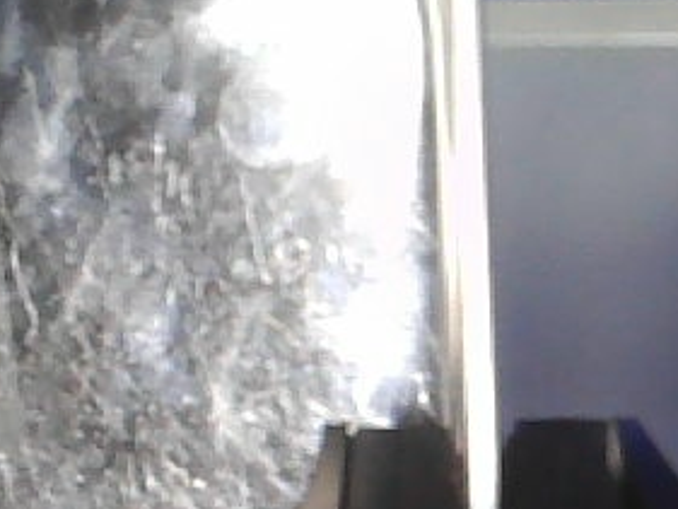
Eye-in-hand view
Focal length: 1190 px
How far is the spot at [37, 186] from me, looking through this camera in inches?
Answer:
5.9
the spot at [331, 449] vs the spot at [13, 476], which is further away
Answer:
spot at [13, 476]
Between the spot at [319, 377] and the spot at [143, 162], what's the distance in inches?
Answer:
1.3
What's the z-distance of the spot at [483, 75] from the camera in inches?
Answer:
6.0
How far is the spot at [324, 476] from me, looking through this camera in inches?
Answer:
4.2
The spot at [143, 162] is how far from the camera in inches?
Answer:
5.8
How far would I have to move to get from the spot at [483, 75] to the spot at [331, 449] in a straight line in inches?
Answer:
2.4
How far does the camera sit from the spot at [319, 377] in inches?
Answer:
5.4
